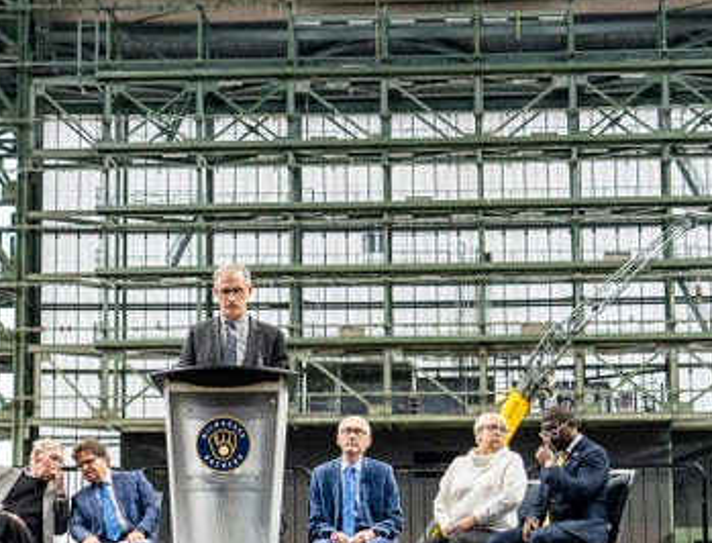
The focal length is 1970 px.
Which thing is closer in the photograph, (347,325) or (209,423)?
(209,423)

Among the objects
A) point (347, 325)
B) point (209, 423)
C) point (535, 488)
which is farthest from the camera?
point (347, 325)

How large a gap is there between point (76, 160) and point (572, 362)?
8065mm

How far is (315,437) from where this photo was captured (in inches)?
1093

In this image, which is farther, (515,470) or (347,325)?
(347,325)

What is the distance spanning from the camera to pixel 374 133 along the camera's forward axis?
30946 mm

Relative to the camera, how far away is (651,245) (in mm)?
28803

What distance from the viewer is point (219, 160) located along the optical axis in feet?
99.1

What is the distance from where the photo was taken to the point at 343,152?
29634 millimetres

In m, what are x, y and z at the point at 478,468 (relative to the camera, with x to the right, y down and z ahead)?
(0.78, 1.25, 12.59)

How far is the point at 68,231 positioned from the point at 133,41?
3403 millimetres

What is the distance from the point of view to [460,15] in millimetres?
29781

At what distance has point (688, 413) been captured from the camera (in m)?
27.3

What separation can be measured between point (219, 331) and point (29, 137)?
18937 millimetres

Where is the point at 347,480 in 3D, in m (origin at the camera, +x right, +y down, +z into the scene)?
(-0.05, 1.36, 12.84)

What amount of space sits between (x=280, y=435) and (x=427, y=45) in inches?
832

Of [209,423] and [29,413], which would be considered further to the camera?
[29,413]

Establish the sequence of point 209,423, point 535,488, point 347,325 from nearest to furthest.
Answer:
point 209,423 < point 535,488 < point 347,325

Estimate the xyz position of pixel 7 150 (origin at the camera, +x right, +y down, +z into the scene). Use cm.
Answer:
(-545, -189, 3066)

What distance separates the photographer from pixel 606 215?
29.3 metres

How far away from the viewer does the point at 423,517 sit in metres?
24.7

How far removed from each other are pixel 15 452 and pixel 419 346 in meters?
6.08

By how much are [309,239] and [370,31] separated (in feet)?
12.2
